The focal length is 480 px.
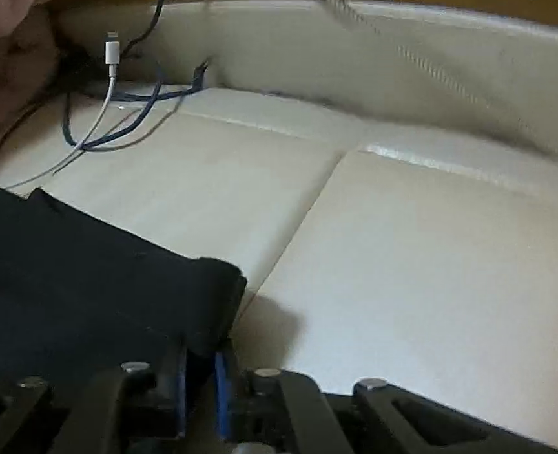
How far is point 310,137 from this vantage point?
25.4cm

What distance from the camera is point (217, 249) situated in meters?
0.22

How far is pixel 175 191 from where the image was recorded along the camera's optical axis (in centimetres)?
24.6

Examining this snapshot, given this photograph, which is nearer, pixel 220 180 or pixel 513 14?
pixel 513 14

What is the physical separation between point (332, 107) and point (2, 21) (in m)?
0.23

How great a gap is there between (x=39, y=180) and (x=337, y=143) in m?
0.19

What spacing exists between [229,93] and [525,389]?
0.808ft

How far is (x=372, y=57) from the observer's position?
0.25 metres

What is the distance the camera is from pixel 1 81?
344 mm

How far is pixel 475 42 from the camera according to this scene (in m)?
0.21

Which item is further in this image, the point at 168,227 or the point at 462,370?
the point at 168,227

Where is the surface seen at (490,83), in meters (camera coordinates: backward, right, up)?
(-0.220, 0.109, 0.071)

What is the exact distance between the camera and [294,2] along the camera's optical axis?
250 mm

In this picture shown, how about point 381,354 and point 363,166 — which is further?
point 363,166

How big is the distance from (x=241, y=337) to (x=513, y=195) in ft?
0.43

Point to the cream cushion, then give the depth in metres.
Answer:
[434,251], 0.189 metres

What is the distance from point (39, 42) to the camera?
355mm

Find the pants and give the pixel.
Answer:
(53, 302)

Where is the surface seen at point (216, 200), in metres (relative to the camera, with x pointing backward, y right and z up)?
(-0.235, -0.030, 0.013)
